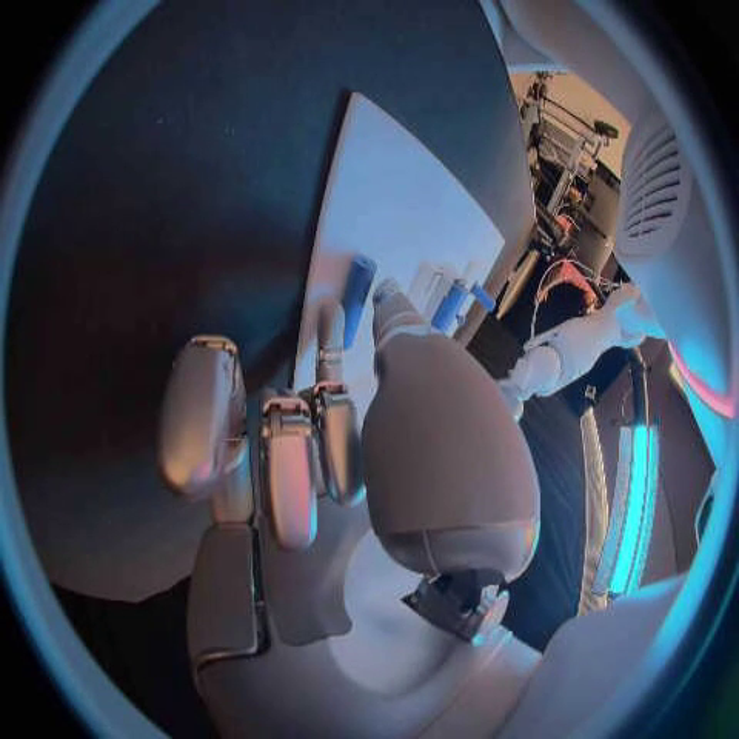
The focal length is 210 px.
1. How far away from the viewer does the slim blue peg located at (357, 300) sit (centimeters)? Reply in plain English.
The slim blue peg located at (357, 300) lies at roughly 12.7 cm from the camera.
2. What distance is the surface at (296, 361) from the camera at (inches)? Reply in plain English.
The range from the camera to the surface at (296, 361) is 5.3 in.
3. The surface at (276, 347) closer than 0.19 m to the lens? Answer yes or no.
Yes
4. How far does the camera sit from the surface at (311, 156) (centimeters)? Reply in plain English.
The estimated depth of the surface at (311, 156) from the camera is 6.5 cm.
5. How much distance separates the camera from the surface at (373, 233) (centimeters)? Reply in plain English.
The distance between the lens and the surface at (373, 233) is 11.3 cm.
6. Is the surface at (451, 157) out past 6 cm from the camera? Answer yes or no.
Yes
